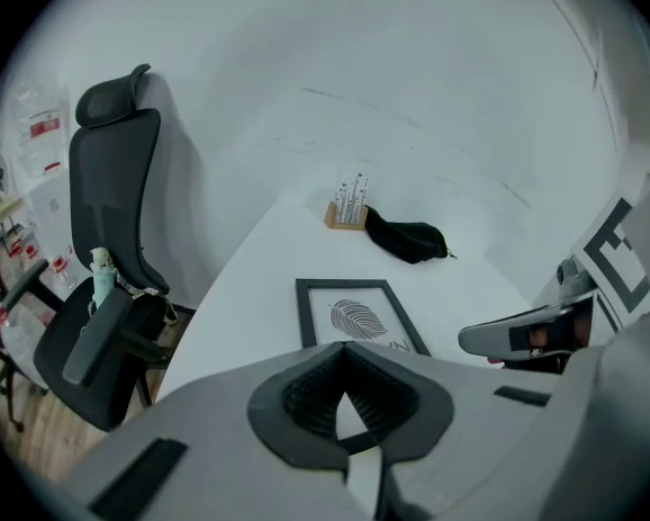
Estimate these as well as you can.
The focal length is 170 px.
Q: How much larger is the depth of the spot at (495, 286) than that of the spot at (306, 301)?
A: About 181 mm.
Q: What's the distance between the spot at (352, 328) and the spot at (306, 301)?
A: About 68 mm.
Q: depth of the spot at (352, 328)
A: About 200 mm.
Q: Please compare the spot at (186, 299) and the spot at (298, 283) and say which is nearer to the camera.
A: The spot at (298, 283).
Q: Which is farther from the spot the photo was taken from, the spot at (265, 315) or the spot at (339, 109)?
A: The spot at (339, 109).
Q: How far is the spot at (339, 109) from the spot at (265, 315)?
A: About 491 mm.
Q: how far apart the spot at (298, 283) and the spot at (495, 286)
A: About 613 mm.
